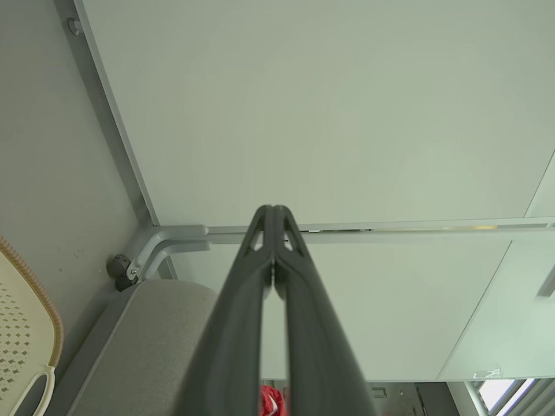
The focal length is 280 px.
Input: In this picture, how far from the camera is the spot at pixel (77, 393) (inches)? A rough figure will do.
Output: 20 inches
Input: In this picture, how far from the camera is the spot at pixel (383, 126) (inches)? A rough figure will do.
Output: 28 inches
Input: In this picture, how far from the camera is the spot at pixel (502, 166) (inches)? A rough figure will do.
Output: 30 inches
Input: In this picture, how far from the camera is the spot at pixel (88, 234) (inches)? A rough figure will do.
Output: 27 inches
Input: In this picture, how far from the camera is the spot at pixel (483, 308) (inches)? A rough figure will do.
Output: 44 inches
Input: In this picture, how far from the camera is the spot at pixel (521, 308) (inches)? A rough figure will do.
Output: 44 inches
